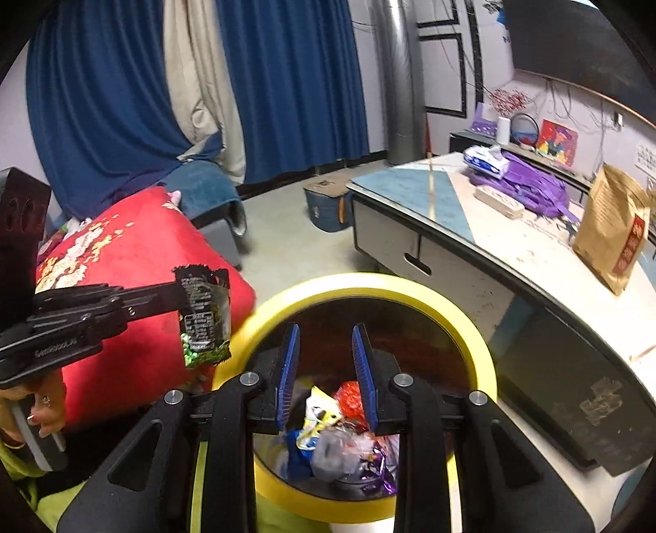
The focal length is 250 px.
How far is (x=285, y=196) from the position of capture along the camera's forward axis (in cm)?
187.7

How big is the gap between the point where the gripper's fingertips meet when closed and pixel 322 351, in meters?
0.248

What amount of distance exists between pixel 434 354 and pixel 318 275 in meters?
0.861

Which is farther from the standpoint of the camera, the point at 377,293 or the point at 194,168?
the point at 194,168

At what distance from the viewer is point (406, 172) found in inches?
32.39

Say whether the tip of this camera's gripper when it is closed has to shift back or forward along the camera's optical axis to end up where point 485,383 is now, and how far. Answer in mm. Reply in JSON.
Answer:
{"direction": "forward", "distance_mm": 47}

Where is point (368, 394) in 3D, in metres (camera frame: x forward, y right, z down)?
(0.074, 0.014, 0.041)

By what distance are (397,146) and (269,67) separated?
50.74 inches

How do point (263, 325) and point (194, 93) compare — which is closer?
point (263, 325)

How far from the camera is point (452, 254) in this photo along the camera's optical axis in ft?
1.762

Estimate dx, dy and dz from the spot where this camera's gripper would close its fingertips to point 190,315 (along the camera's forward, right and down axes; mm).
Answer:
(19, -92, -6)

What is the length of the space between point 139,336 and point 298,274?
3.122 ft

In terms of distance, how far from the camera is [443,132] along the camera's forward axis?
6.108ft

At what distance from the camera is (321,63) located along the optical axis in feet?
4.943

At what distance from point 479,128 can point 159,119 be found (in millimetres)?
2321

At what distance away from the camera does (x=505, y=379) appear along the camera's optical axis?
50.5 centimetres

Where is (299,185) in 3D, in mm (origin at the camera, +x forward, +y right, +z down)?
(2021, -228, -709)

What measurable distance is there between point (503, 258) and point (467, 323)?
29.5cm

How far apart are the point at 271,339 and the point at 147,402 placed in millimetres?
170

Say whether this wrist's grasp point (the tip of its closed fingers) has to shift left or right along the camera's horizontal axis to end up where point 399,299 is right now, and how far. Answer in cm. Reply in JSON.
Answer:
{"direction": "right", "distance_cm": 8.5}

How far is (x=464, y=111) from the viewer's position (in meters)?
1.578

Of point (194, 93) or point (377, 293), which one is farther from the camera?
point (194, 93)

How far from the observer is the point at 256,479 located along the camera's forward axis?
0.453 ft

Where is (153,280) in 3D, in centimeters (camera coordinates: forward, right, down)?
(24.7, -20.4, 1.2)

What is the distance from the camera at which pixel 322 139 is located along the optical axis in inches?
75.35

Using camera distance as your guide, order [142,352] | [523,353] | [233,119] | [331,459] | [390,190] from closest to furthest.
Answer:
[142,352] → [331,459] → [523,353] → [390,190] → [233,119]

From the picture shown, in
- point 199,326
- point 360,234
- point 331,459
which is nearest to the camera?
point 199,326
